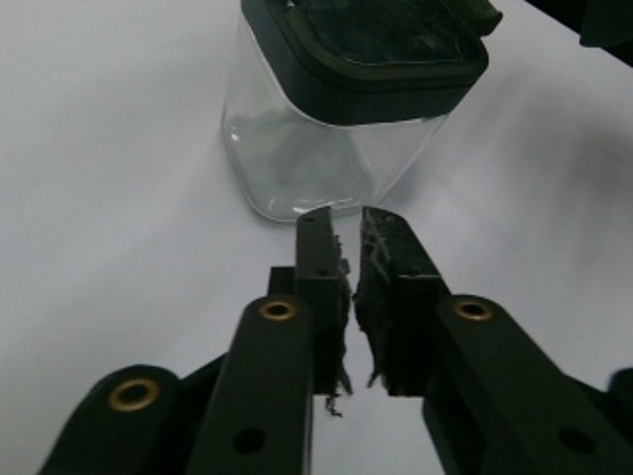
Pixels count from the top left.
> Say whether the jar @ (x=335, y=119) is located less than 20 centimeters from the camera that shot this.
Yep
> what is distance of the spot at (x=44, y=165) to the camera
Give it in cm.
Around 17.2 centimeters
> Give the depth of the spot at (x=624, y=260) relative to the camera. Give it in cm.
Around 25.6 centimeters
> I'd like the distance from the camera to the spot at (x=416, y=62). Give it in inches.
Around 5.3 inches
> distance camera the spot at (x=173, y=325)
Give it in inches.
Around 6.1 inches
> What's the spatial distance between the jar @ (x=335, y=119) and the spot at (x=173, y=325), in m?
Around 0.093 meters
